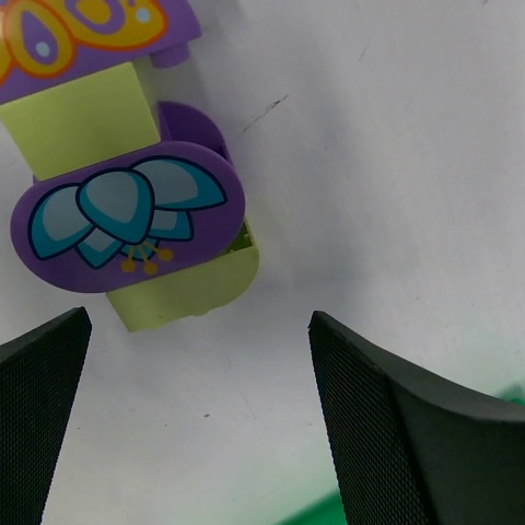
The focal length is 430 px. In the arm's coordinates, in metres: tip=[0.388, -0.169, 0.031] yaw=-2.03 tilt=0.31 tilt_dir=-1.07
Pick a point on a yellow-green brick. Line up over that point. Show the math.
Yellow-green brick: pixel (88, 120)
Spot straight below the gripper: (189, 277)
Gap right in the image ≈ -0.024 m
Gap up in the image ≈ 0.072 m
Image right, in the arm's axes = (cos(yaw), sin(yaw)) = (cos(-2.03), sin(-2.03)) = (-0.443, -0.896)
Image up, in the arm's axes = (-sin(yaw), cos(yaw)) = (0.896, -0.443)
Move = gap right × image right + gap up × image up = -0.024 × (-0.443, -0.896) + 0.072 × (0.896, -0.443) = (0.075, -0.010) m
New position = tip + move = (0.388, -0.169) + (0.075, -0.010) = (0.463, -0.179) m
Distance to move = √(0.075² + (-0.010)²) = 0.076 m
Already lined up (within 0.02 m)? 0.076 ≥ 0.02, so no
